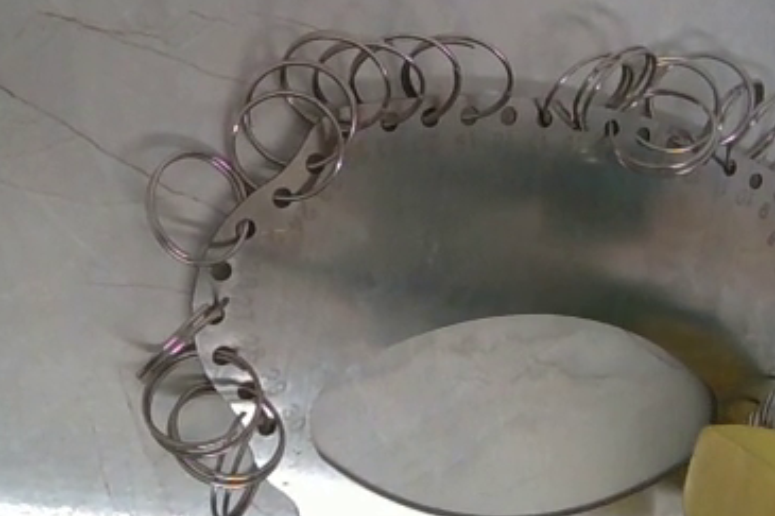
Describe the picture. A flat metal plate with a large oval opening and wire rings hanging from holes along its edge lies on a grey, marble-like surface, with a yellow object at the lower right.
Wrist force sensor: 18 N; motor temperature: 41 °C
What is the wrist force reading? The wrist force reading is 18 N.
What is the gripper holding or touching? Nothing that can be seen.
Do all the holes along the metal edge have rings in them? No, some of the holes are empty.
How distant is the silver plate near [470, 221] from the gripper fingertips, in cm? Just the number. 11
